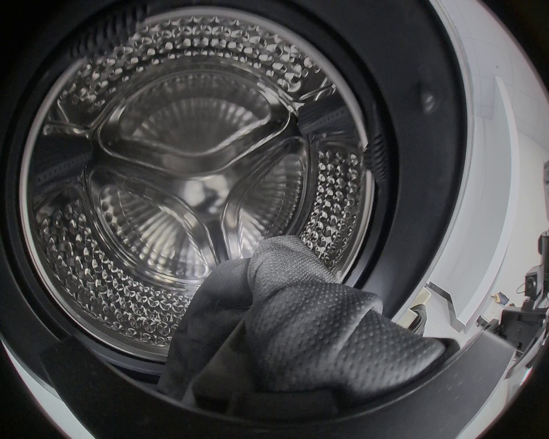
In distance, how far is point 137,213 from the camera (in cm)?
21.6
